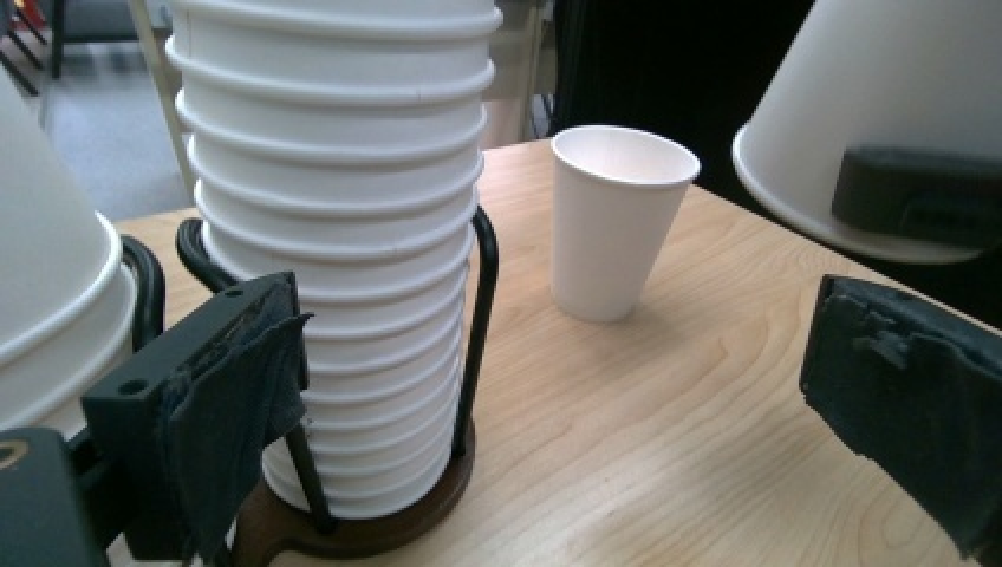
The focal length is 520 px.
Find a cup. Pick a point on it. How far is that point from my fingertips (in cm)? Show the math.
Where the fingertips would meet: pixel (544, 317), depth: about 11.4 cm
Cup: pixel (639, 161), depth: about 34.4 cm
Ahead = object depth - fingertip depth = 34.4 - 11.4 = 23.0 cm
Right of the fingertips: about 8.3 cm
Down from the fingertips: about -8.9 cm
Straight-line distance = sqrt(ahead^2 + right^2 + down^2) = sqrt(23.0^2 + 8.3^2 + (-8.9)^2) = 26.0 cm
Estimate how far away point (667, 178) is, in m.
0.33
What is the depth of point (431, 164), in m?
0.14
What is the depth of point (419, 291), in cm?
15.6
